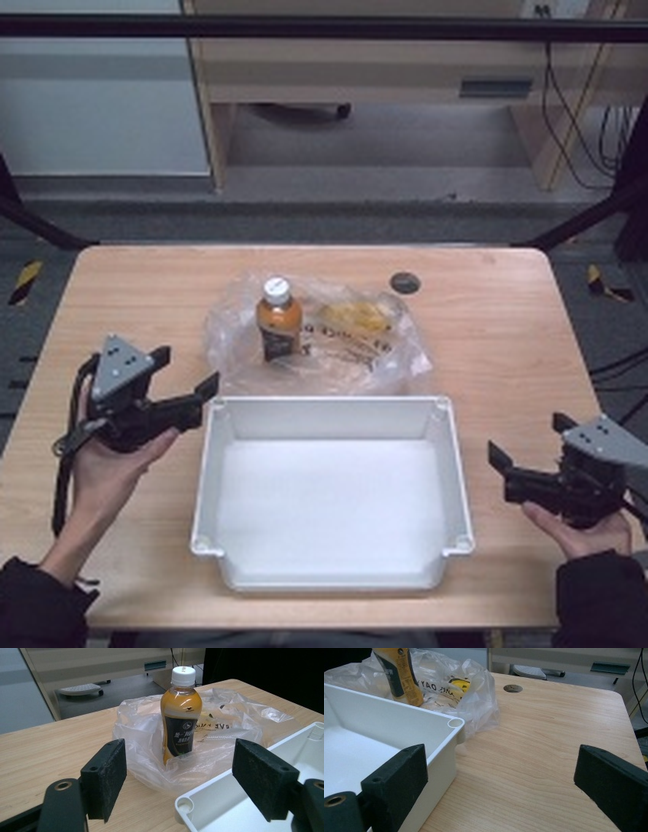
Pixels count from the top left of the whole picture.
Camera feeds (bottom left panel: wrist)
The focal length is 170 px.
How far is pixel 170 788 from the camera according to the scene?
0.582ft

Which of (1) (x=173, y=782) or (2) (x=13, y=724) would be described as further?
(2) (x=13, y=724)

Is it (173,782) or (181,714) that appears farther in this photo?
(181,714)

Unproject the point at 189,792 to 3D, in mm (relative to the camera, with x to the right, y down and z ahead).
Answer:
(28, 55, 173)

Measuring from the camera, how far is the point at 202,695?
0.346 m

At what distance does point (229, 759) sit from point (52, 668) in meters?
1.334

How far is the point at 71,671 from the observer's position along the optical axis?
118.3cm

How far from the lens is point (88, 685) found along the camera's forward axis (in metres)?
1.712

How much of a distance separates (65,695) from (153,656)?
1.075 metres

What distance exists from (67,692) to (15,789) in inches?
65.57

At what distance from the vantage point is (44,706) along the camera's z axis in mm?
1196

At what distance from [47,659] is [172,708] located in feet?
4.092

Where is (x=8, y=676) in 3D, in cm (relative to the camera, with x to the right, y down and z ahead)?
(-93.8, -38.4, 100.4)

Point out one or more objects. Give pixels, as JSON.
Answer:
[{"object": "crumpled clear plastic bag", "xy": [213, 736]}]

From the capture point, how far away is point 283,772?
6.5 cm

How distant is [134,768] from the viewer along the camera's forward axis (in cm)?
20.2

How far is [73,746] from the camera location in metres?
0.340

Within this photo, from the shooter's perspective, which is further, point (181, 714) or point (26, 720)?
point (26, 720)
